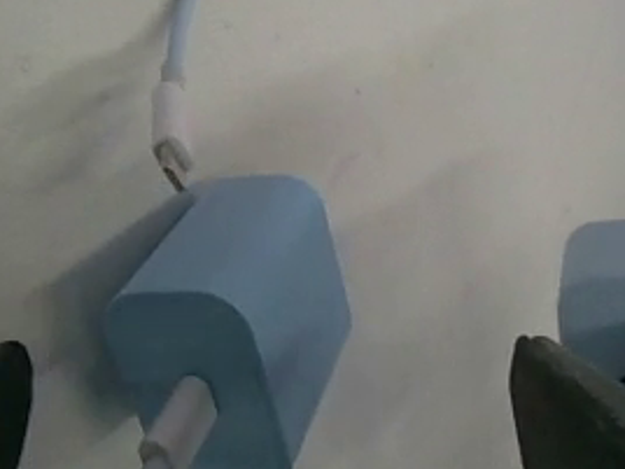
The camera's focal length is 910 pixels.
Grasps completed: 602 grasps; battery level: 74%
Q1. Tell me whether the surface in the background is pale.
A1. Yes, the surface is pale.

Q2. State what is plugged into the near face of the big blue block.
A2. A whitish cable connector

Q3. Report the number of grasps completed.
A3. 602 grasps

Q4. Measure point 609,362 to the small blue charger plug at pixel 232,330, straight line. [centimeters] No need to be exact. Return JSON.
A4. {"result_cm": 7}

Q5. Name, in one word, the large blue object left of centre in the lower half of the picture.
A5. Charger

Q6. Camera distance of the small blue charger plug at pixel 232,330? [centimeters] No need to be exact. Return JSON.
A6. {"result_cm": 15}

